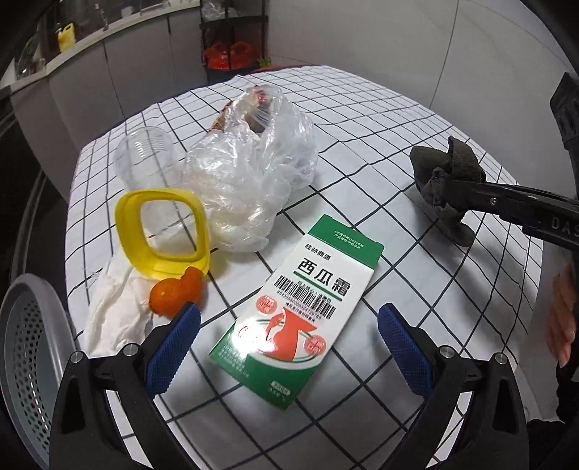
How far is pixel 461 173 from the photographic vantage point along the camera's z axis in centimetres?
11.0

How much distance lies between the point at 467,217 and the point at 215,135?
0.878ft

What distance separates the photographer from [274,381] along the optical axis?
9.5 cm

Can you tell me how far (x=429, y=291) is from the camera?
0.486 feet

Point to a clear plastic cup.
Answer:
(148, 159)

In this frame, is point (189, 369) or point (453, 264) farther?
point (453, 264)

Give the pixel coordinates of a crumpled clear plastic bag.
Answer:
(249, 173)

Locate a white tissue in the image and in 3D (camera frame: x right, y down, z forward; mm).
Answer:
(111, 311), at (-127, 50, 113)

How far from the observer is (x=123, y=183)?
20.7 centimetres

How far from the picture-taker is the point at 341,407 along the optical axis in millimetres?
106

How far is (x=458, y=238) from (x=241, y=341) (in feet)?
0.580

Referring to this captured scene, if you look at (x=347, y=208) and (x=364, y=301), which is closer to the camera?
(x=364, y=301)

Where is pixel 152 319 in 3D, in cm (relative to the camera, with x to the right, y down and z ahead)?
(-9.9, 5.6, 13.0)

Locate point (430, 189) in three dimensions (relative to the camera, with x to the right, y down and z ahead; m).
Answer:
(0.105, -0.039, 0.140)

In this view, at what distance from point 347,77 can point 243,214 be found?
1.766 ft

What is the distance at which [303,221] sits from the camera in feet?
0.595

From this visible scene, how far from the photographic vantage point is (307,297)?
0.121 m

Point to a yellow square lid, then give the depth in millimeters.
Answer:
(163, 225), 175 millimeters

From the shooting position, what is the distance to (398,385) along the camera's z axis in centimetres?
11.2

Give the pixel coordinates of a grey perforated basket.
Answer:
[25,366]

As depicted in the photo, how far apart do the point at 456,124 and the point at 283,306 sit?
619 mm

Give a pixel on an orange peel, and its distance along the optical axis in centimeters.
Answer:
[175,294], 12.3 centimeters

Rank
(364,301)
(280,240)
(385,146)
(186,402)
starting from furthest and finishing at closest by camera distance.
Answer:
(385,146) → (280,240) → (364,301) → (186,402)
